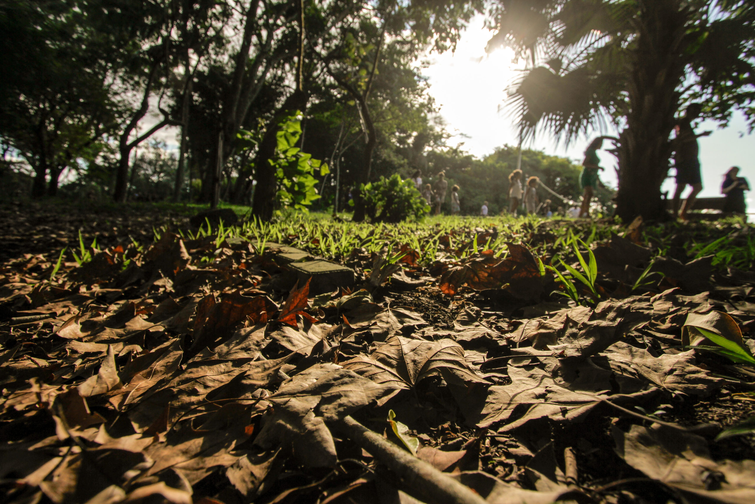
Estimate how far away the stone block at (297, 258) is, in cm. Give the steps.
Opposite edges: (275, 261), (311, 255)
Actual size ≈ 21.4 cm
Apparent size = √((311 - 275)² + (261 - 255)²) = 36 px
Focal length ≈ 330 px
Depth = focal length · actual size / apparent size = 330 · 21.4 / 36 = 196.2 cm
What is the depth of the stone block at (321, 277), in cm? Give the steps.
Opposite edges: (290, 278), (354, 271)
Actual size ≈ 31.0 cm
Apparent size = √((354 - 290)² + (278 - 271)²) = 64 px
Depth = focal length · actual size / apparent size = 330 · 31.0 / 64 = 159.8 cm
